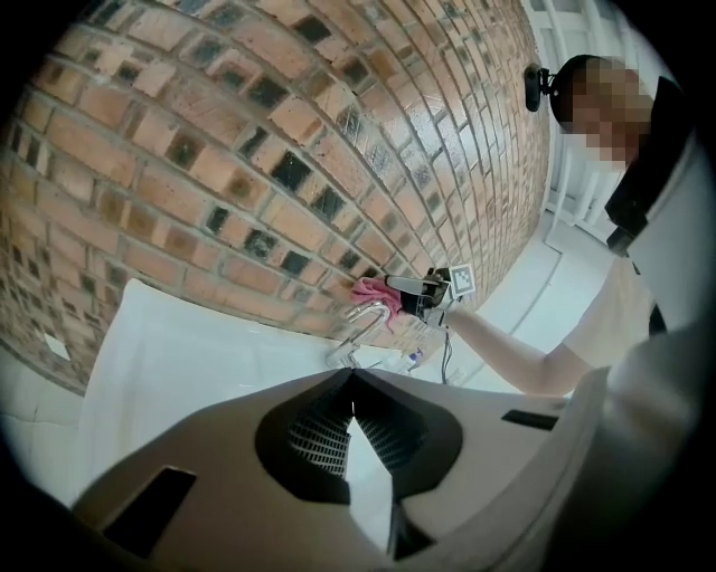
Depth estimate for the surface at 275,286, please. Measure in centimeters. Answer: around 31.2 centimeters
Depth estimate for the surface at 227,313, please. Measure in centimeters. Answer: around 29.1 centimeters
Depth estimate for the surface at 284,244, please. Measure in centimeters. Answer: around 27.2 centimeters
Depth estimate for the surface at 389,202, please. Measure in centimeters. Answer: around 31.7 centimeters
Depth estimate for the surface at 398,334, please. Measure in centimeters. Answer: around 74.9 centimeters
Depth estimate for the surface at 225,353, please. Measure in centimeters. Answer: around 26.7 centimeters
